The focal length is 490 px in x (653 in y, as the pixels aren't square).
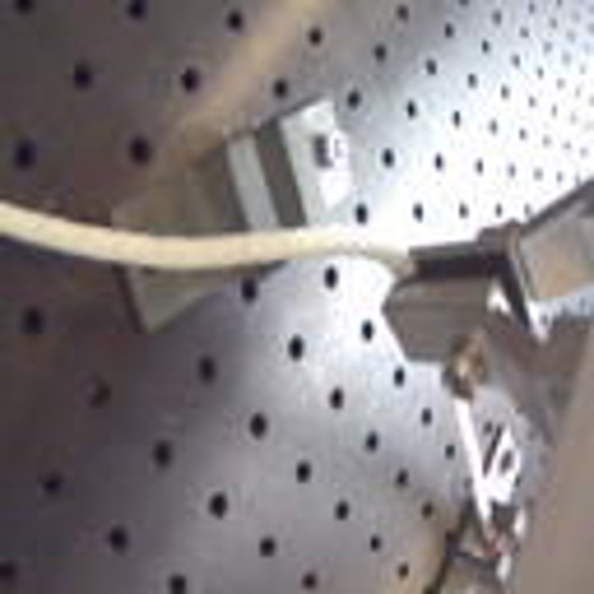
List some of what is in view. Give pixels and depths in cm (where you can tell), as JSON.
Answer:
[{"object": "cable", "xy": [164, 243]}, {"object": "grey clip", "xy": [243, 197], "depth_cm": 12.7}]

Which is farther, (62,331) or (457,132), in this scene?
(457,132)

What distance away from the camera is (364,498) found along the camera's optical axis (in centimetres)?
19.2

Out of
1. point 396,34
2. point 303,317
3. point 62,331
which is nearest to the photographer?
point 62,331

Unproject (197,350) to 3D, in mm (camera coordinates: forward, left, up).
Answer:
(148, 32, -12)

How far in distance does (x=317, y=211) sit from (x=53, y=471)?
0.095m

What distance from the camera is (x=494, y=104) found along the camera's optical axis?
245 millimetres

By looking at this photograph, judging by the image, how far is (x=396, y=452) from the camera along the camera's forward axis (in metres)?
0.203

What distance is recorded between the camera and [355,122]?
18.4 centimetres

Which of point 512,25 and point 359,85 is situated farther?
point 512,25

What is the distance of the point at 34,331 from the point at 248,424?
72 millimetres

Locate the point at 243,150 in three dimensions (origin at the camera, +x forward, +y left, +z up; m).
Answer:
(0.126, 0.015, 0.030)

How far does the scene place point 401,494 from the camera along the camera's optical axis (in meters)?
0.206

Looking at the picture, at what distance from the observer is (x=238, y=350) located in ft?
0.515

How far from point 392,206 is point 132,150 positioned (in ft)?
0.343

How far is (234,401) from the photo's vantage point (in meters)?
0.156

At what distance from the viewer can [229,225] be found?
137mm

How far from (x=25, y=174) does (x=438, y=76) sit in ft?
0.588
